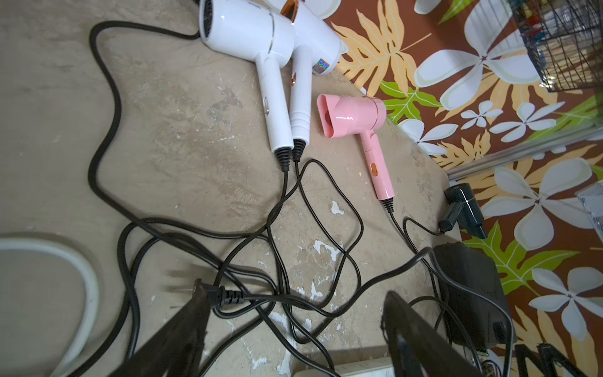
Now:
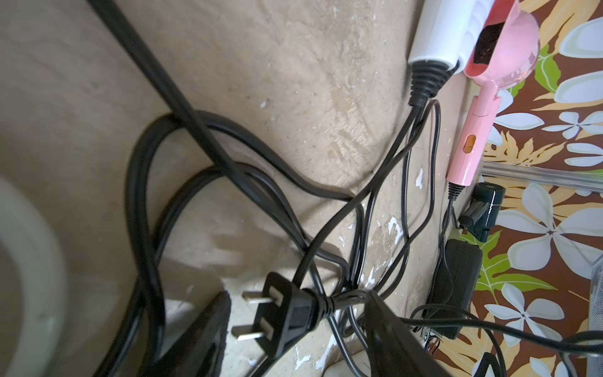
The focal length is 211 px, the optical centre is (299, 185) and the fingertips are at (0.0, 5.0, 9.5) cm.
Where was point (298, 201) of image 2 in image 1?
[212, 244]
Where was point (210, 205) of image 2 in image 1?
[157, 255]
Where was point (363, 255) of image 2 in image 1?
[286, 270]
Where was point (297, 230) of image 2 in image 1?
[214, 260]
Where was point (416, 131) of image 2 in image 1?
[296, 182]
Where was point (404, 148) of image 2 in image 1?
[287, 195]
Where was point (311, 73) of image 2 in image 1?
[201, 185]
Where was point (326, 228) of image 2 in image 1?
[231, 253]
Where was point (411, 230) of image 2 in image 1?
[348, 246]
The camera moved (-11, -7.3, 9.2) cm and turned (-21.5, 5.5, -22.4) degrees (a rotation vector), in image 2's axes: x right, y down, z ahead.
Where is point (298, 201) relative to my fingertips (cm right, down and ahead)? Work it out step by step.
Same point in image 1: (212, 244)
Lens distortion: small
With the camera's turn undone = (212, 244) rotated by (21.5, -5.5, 22.4) degrees = (187, 123)
Shift in x = 187 - 298 = -111 px
Pixels from centre = 187 - 299 = -112 px
Depth = (focal length * move right - pixels from centre * move ahead) / shift = (211 * (-11) - (-112) * 9.2) / (-111) = (-2321 - (-1030.4)) / (-111) = -1290.6 / (-111) = 11.6 cm
Right of the camera = (x - centre x) * depth / focal length = (298 - 299) * 11.6 / 211 = -0.1 cm
Down from the camera = (y - centre y) * depth / focal length = (201 - 185) * 11.6 / 211 = 0.9 cm
Offset = (right, down, depth) - fingertips = (-0.1, 0.9, 11.6) - (0.0, 5.0, 9.5) = (-0.1, -4.1, 2.1) cm
Between the fingers? no
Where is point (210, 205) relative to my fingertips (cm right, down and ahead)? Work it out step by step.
Same point in image 1: (157, 255)
Lens distortion: small, but non-square pixels can throw off triangulation
Depth ≈ 8.3 cm
Right of the camera = (x - centre x) * depth / focal length = (210 - 299) * 8.3 / 211 = -3.5 cm
Down from the camera = (y - centre y) * depth / focal length = (205 - 185) * 8.3 / 211 = 0.8 cm
Offset = (right, down, depth) - fingertips = (-3.5, 0.8, 8.3) - (0.0, 5.0, 9.5) = (-3.5, -4.2, -1.2) cm
Between the fingers? no
